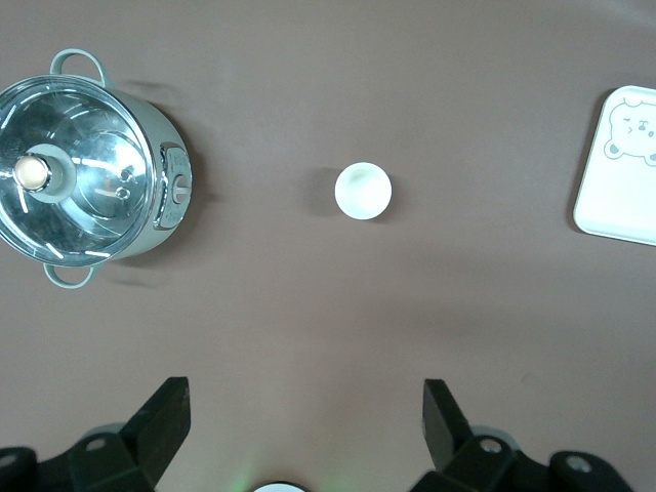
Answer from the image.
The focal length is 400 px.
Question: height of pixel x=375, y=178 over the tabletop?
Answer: Around 0.078 m.

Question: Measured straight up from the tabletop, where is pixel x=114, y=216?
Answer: Around 0.060 m.

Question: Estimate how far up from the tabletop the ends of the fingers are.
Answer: Around 0.479 m.

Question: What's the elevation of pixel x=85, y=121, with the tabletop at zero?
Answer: Around 0.064 m.

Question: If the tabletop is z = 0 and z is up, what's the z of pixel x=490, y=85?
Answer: Around 0.000 m.

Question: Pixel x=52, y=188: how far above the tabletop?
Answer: Around 0.180 m.

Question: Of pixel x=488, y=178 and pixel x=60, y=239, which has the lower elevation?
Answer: Pixel x=488, y=178.

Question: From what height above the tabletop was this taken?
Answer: Around 0.632 m.

